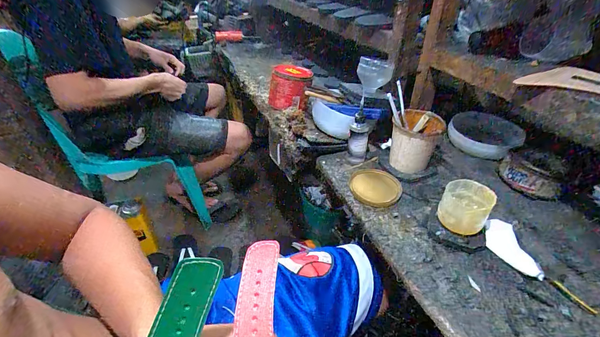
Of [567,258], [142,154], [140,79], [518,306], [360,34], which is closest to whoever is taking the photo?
[518,306]

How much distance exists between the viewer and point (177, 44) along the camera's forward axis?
1.585m

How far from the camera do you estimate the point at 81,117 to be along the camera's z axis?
30.71 inches

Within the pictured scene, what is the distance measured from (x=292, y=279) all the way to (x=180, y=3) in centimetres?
155.0

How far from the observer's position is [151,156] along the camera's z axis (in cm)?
94.9

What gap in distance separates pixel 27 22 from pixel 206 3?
92.9 cm

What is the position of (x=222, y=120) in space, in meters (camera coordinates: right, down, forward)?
(-0.264, -0.163, 0.997)

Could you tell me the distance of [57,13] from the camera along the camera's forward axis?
0.654m

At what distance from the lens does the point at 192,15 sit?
1.471 metres

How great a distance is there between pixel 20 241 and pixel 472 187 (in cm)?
56.5

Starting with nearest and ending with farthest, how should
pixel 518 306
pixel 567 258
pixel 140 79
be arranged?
pixel 518 306 < pixel 567 258 < pixel 140 79

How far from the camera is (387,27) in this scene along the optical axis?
63.8 cm

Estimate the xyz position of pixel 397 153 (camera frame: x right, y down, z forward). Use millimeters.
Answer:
(191, -30, 569)

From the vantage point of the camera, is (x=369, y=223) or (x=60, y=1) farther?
(x=60, y=1)

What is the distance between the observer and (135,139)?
886 mm

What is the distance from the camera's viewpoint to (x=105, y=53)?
0.742 m

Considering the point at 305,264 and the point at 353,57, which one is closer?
the point at 305,264

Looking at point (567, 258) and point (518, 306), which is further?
point (567, 258)

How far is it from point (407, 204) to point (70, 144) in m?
0.889

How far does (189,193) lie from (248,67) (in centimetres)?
54.5

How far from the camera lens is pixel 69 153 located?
32.52 inches

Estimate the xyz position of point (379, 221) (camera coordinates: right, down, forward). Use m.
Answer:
(0.134, 0.090, 0.494)

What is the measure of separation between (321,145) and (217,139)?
0.479 m
